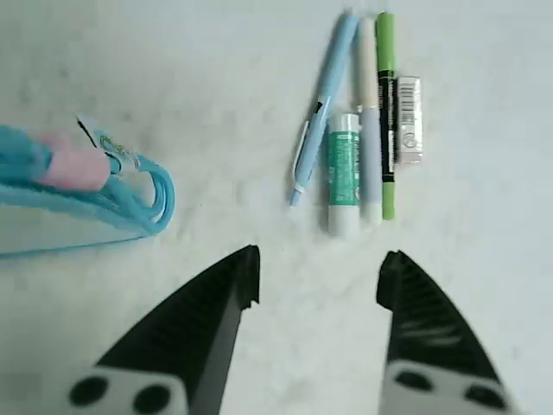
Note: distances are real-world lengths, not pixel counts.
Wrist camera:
<question>need distance the spot at pixel x=499, y=323 to the spot at pixel x=445, y=99</question>
<answer>about 6.4 inches</answer>
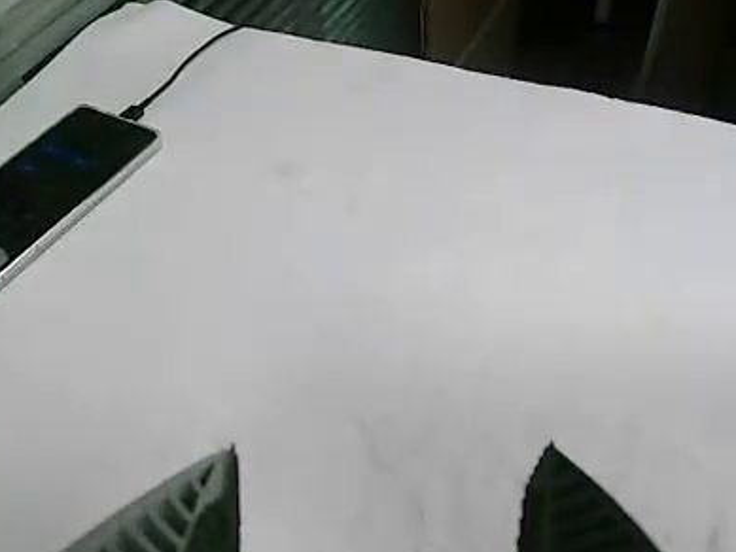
<question>need distance the spot at pixel x=642, y=180 to the spot at pixel x=275, y=203</question>
<answer>about 8.3 inches</answer>
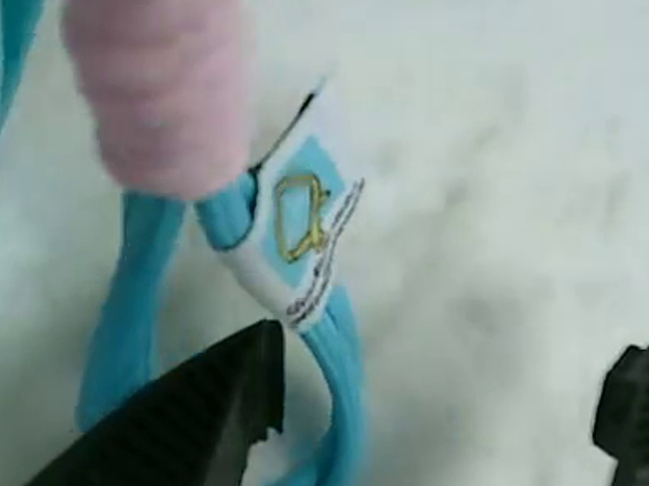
<question>need distance the spot at pixel x=170, y=470 to the spot at pixel x=27, y=273</question>
<answer>about 3.0 inches</answer>
